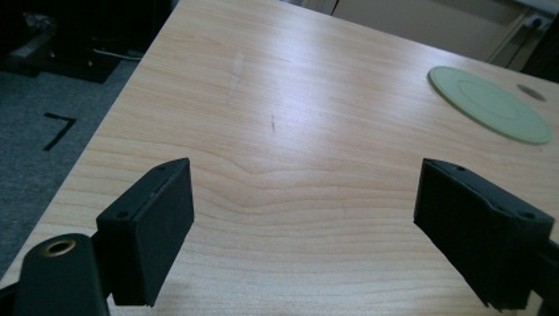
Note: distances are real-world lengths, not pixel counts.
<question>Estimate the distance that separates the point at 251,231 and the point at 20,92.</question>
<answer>Approximately 127.2 centimeters</answer>
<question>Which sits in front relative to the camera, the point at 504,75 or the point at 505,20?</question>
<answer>The point at 504,75</answer>
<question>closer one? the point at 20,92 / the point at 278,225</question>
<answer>The point at 278,225</answer>
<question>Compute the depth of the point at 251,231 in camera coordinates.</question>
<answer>Approximately 14.6 centimeters</answer>
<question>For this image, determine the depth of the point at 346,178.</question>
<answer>Approximately 19.3 centimeters</answer>
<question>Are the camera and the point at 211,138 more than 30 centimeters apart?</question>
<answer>No</answer>
